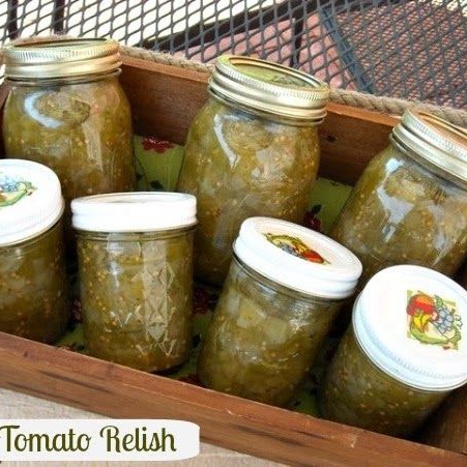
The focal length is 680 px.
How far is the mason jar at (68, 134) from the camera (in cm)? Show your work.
Endpoints: (67, 39), (67, 209)
Actual size ≈ 15.3 cm
Size in pixels = 209 − 39 = 170 px
Distance = focal length × actual size ÷ size in pixels = 680 × 15.3 ÷ 170 = 61.2 cm
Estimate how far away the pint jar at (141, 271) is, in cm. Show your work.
Endpoints: (147, 191), (147, 372)
Actual size ≈ 15.2 cm
Size in pixels = 372 − 191 = 181 px
Distance = focal length × actual size ÷ size in pixels = 680 × 15.2 ÷ 181 = 57.1 cm
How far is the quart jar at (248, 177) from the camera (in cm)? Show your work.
Endpoints: (273, 62), (218, 284)
Actual size ≈ 20.0 cm
Size in pixels = √((273 − 218)² + (284 − 62)²) = 229 px
Distance = focal length × actual size ÷ size in pixels = 680 × 20.0 ÷ 229 = 59.4 cm
